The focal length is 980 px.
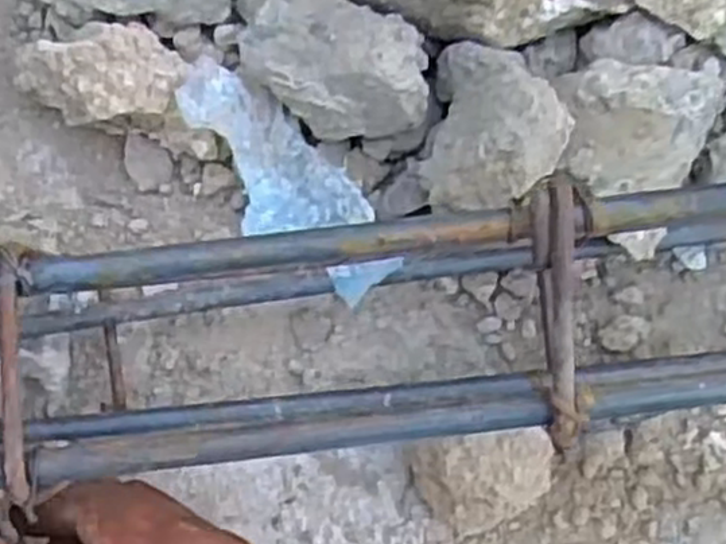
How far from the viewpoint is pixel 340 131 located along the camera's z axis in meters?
0.380

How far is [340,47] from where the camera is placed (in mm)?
352

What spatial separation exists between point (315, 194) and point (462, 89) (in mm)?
68

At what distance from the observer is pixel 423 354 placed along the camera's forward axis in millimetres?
414

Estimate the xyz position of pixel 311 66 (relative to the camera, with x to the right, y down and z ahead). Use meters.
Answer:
(-0.019, -0.075, 0.361)

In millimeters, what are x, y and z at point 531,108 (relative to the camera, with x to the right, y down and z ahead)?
(56, -55, 340)

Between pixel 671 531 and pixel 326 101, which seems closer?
pixel 326 101

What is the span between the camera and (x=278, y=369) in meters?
0.408

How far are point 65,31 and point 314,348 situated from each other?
0.552 ft

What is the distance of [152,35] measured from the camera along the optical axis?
1.297ft

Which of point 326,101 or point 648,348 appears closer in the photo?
point 326,101

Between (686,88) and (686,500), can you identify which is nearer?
(686,88)

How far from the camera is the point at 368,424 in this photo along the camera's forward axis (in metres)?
0.264

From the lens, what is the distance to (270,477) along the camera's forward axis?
40.6 cm

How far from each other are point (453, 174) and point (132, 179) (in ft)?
0.473

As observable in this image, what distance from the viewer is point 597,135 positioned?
0.372m

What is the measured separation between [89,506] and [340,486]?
0.118m

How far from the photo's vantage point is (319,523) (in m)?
0.405

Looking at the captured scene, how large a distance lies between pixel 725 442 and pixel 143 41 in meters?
0.289

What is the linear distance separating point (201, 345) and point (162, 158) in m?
0.080

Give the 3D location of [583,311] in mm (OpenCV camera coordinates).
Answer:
(92, 17, 418)
